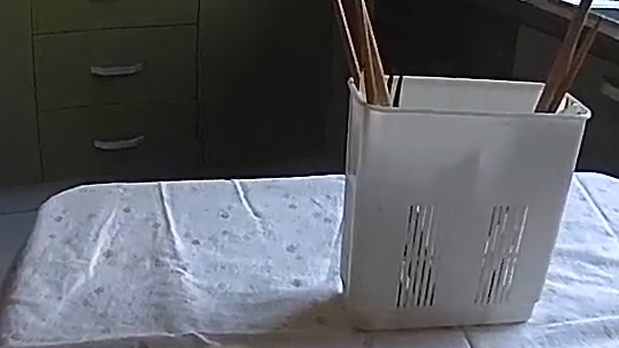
**Would the centre of the photo get closer to the small bin seen at (456, 180) if the small bin seen at (456, 180) were nudged slightly leftward?**
yes

**Which way should I slide the crop box to centre the small bin seen at (456, 180), right or left?**
right

